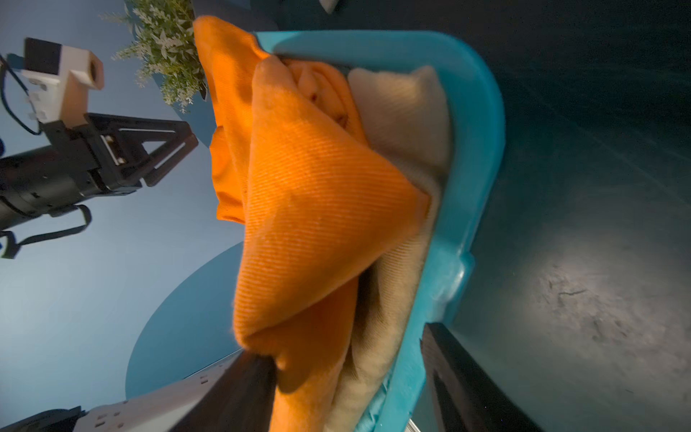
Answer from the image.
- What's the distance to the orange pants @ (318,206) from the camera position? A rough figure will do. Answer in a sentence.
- The orange pants @ (318,206) lie at roughly 8 centimeters from the camera.
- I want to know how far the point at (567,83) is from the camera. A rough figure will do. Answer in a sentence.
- Seen from the camera, the point at (567,83) lies at a depth of 13 centimeters.
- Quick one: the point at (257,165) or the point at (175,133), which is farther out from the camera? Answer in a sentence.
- Depth comparison of the point at (175,133) and the point at (257,165): the farther is the point at (175,133).
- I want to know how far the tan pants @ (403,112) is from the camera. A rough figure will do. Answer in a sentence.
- The tan pants @ (403,112) are at a depth of 9 centimeters.
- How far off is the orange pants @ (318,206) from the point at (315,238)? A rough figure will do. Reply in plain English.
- Straight-line distance, the point at (315,238) to the orange pants @ (318,206): 1 centimeter.
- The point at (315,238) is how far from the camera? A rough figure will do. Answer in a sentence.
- By my estimate, the point at (315,238) is 8 centimeters from the camera.
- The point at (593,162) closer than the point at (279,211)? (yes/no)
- no
